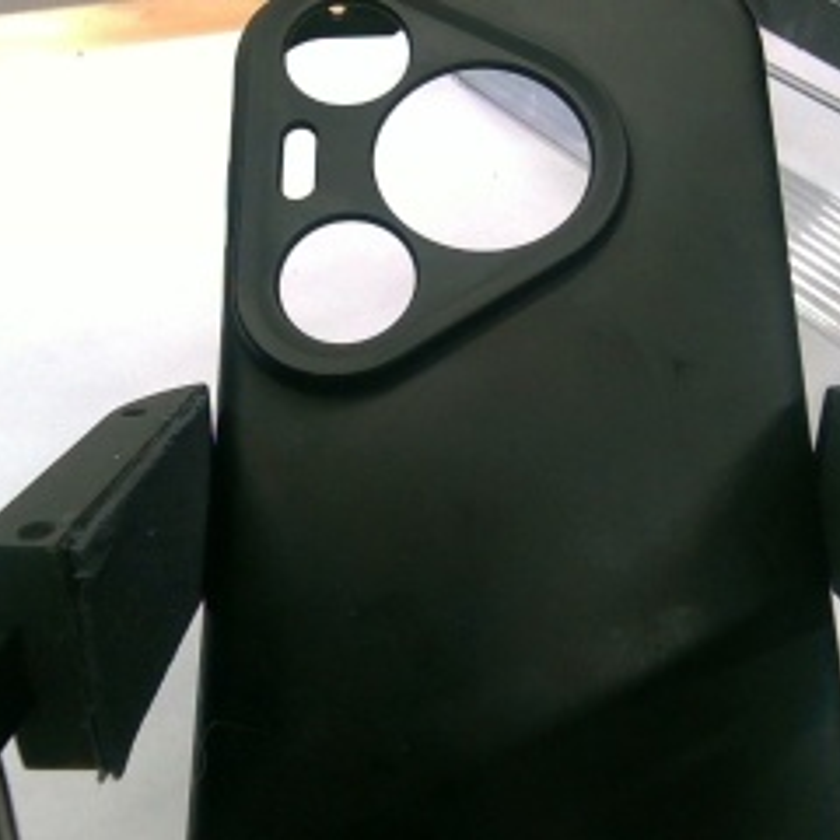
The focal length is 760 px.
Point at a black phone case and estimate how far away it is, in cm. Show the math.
Location: (519, 642)
Endpoints: (222, 420), (806, 420)
Size in pixels = 806 - 222 = 584 px
Physical size ~ 7.1 cm
Depth = focal length * physical size / size in pixels = 760 * 7.1 / 584 = 9.2 cm
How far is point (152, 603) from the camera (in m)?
0.075
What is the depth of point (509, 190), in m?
0.320
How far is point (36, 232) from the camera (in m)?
0.263
